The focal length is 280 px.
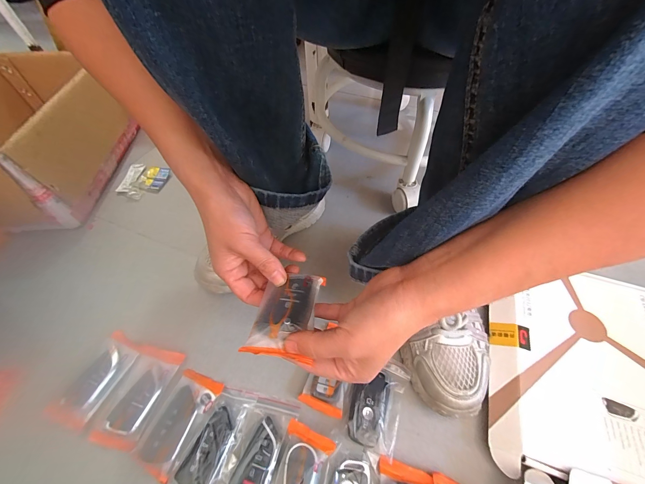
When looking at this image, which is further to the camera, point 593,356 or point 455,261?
point 593,356

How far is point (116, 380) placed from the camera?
1.086 ft

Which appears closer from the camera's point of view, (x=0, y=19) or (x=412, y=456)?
(x=412, y=456)

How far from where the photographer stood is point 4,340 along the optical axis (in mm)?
384

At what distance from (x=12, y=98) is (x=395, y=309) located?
89.0cm

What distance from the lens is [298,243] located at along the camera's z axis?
0.482m

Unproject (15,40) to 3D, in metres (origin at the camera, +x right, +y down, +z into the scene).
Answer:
(-1.176, -0.771, 1.066)

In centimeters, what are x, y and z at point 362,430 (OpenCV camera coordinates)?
(4.3, 20.0, 29.5)

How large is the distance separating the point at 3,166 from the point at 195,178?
344 mm

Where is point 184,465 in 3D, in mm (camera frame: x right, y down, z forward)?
(-140, 227, 282)

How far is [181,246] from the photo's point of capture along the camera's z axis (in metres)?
0.462

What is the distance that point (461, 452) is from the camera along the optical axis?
0.301 metres

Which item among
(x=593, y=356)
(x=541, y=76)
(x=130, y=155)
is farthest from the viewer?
(x=130, y=155)

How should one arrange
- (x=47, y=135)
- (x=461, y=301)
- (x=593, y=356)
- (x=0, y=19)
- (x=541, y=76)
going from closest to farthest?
(x=541, y=76)
(x=461, y=301)
(x=593, y=356)
(x=47, y=135)
(x=0, y=19)

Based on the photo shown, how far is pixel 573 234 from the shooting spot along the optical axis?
0.161 m

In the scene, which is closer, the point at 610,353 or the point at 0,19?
the point at 610,353

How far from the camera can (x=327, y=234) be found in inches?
19.18

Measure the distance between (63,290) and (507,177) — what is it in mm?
583

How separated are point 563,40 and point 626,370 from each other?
39.6 centimetres

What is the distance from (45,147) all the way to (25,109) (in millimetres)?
362

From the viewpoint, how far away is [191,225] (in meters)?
0.482

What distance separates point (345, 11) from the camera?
10.76 inches

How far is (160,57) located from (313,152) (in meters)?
0.185
